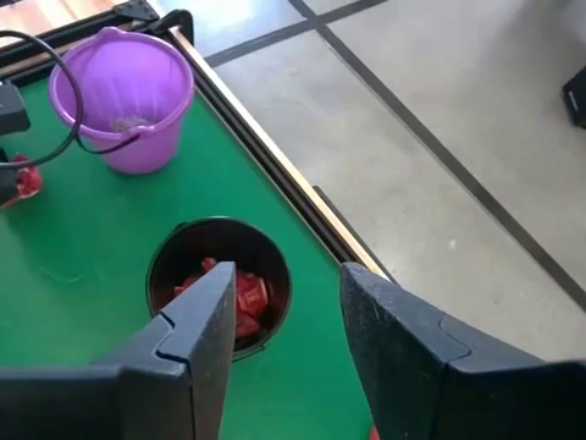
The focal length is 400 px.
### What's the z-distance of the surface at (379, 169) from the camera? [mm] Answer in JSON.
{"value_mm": 1693}

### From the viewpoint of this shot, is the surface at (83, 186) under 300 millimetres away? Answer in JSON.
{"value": false}

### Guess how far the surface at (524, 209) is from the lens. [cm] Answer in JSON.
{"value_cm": 174.9}

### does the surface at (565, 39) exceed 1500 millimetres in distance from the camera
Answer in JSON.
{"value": true}

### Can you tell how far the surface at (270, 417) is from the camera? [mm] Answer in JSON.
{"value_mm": 457}

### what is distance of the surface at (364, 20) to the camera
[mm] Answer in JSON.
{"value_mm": 2110}

